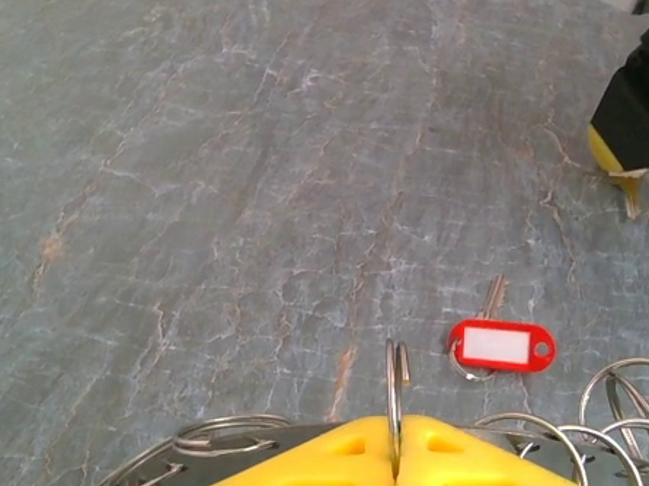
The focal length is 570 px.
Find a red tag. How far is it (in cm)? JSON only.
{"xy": [501, 347], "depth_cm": 26.4}
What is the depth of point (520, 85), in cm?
43.3
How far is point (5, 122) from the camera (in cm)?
36.2
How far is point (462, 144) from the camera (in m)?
0.380
